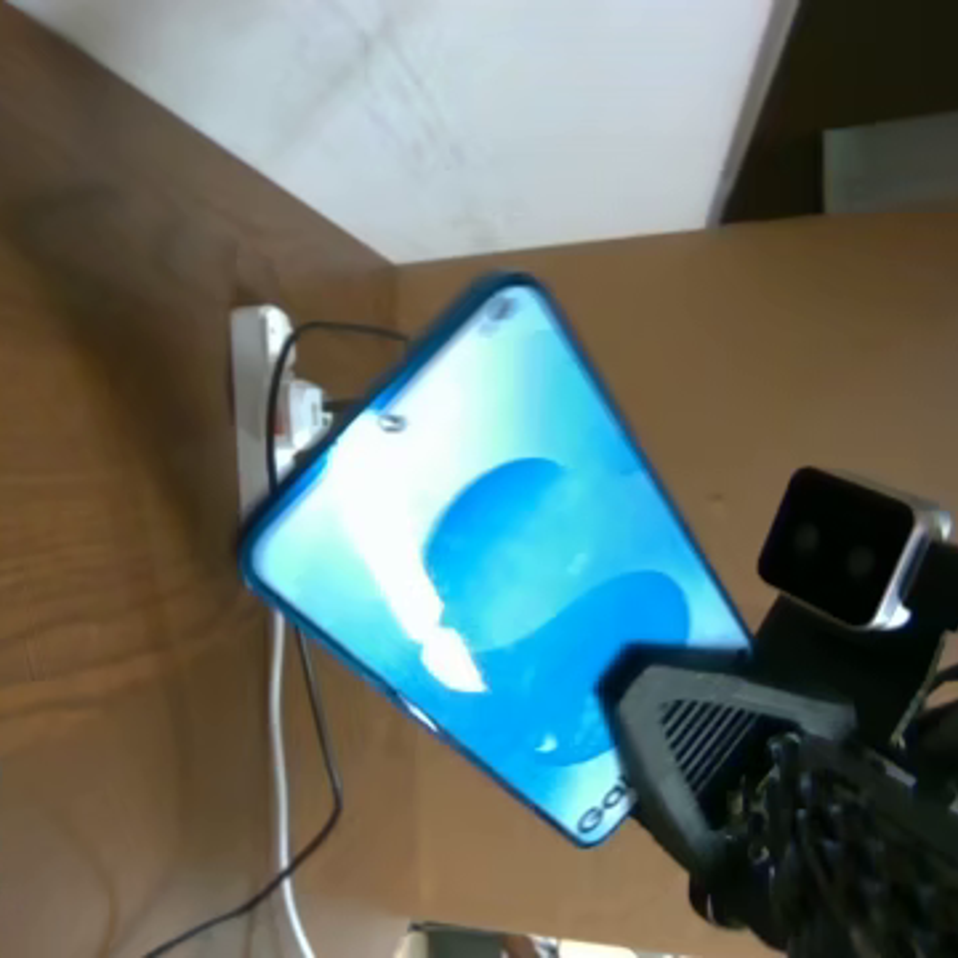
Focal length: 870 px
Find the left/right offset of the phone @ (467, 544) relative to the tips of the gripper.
Right by 0.019 m.
